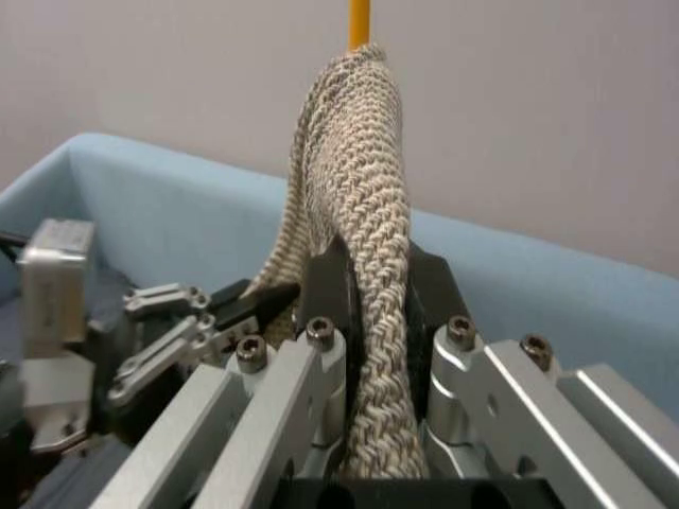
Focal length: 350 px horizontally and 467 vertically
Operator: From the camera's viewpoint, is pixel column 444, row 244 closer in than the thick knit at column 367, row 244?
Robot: No.
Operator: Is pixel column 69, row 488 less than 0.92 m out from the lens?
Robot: Yes.
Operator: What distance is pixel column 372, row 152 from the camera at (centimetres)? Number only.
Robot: 13.0
